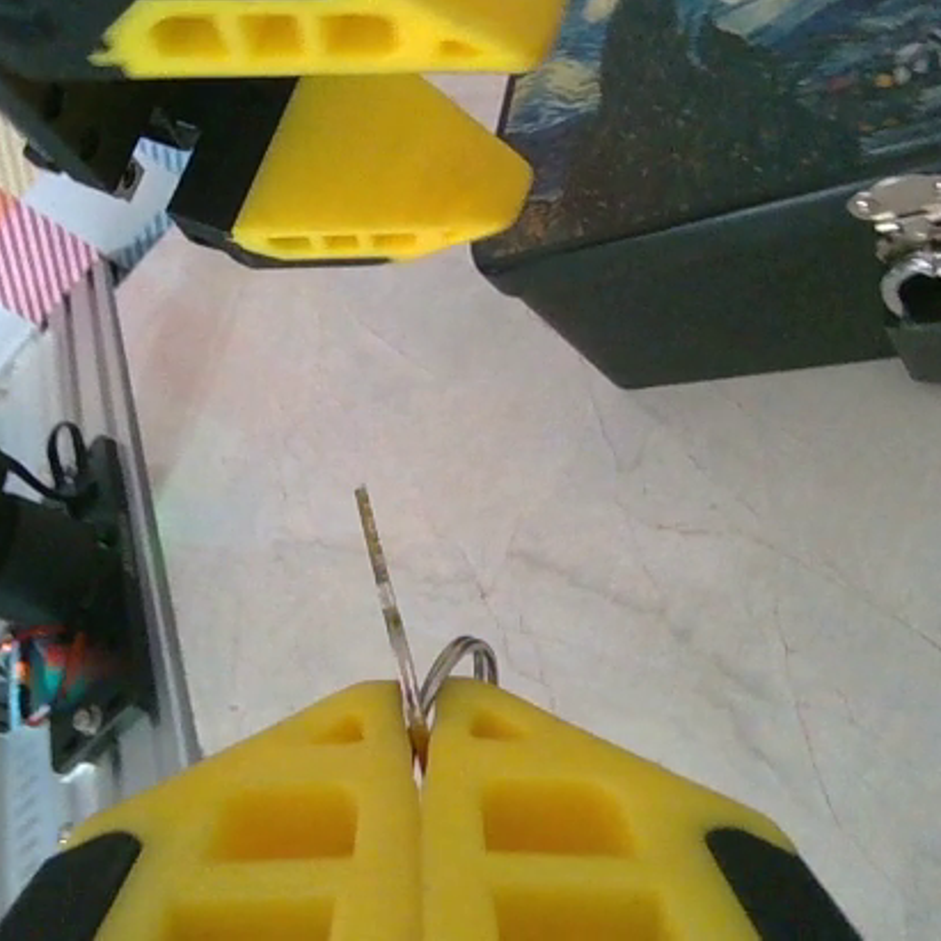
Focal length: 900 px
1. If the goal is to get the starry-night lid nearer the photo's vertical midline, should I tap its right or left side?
right
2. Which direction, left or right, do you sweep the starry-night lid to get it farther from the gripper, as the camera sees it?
right
